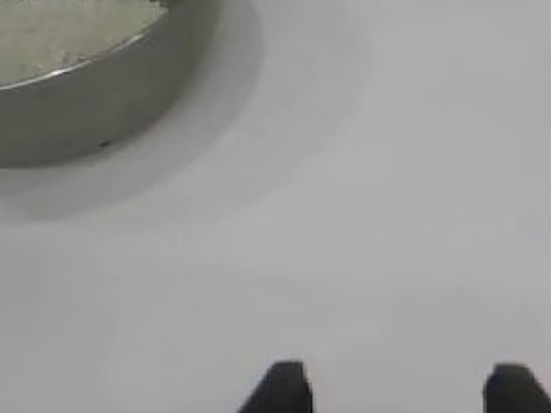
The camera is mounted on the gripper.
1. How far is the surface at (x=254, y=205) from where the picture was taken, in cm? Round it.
34
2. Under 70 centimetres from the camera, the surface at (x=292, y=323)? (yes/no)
Yes
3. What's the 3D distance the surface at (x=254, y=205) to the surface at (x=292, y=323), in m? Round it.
0.05
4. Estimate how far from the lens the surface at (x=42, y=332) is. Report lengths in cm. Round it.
31
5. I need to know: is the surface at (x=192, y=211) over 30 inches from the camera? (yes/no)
No
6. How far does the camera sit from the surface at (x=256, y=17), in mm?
401
